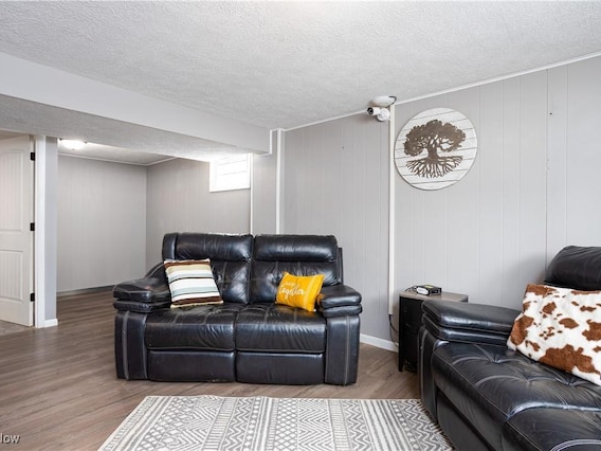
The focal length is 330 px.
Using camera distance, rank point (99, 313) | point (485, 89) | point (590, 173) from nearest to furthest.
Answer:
point (590, 173)
point (485, 89)
point (99, 313)

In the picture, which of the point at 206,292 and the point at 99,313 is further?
the point at 99,313

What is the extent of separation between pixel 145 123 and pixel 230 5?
1.58m

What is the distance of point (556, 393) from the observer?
1.34 m

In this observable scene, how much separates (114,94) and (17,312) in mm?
2914

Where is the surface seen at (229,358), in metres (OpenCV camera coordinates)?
(-0.51, 0.95, 2.38)

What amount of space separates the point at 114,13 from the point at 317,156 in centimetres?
230

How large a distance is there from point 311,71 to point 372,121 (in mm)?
1019

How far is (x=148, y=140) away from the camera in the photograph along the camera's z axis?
11.2 feet

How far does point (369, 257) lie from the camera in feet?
10.8

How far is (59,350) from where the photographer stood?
3.00 metres

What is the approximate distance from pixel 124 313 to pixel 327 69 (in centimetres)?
233

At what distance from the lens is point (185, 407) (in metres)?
2.08

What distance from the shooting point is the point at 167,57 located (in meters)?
2.24

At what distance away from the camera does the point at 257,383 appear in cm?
240

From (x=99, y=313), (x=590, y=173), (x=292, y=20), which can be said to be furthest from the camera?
(x=99, y=313)

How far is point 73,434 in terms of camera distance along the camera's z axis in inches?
71.1

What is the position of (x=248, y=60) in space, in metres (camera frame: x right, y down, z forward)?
(-0.36, -1.13, 2.28)

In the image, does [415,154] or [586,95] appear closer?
[586,95]

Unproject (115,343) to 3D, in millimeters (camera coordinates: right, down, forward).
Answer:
(-1354, 866, 2428)

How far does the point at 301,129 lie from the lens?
385cm

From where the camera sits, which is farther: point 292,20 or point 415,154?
point 415,154

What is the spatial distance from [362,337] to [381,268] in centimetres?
74
